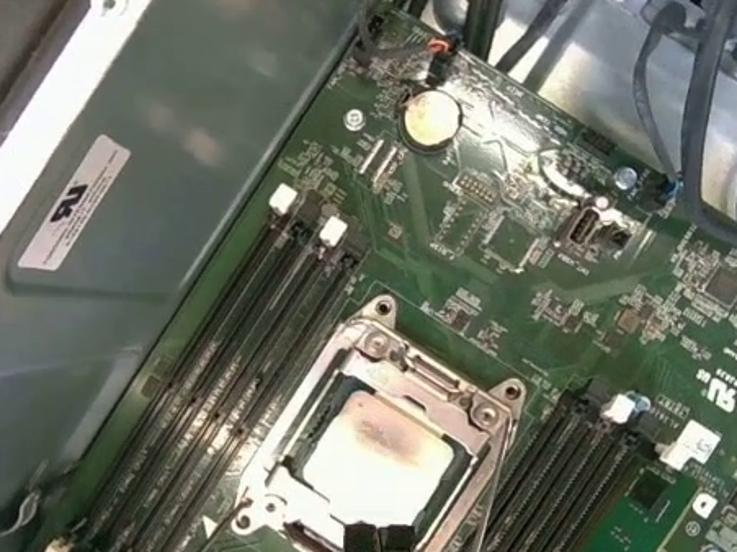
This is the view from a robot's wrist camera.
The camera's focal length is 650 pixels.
Prompt: Report the depth value at the spot at (393, 288). Measure in mm.
Response: 238 mm.

Prompt: Estimate the distance that separates the spot at (540, 8) and the spot at (393, 288). Measure in mm.
Response: About 126 mm, straight-line.

Prompt: What depth would a depth sensor at the camera report for the spot at (293, 547)? Measure in mm.
Response: About 231 mm from the camera.

Prompt: Quick check: how far is the spot at (590, 221) from the spot at (293, 547)? Measure in mm.
Response: It comes to 157 mm.

Prompt: Work out how far the spot at (590, 221) is from the camera's viewpoint. Measure in mm.
Response: Somewhere near 227 mm.

Prompt: Compute the depth of the spot at (540, 8) in camera coordinates. Measure in mm.
Response: The spot at (540, 8) sits about 261 mm away.

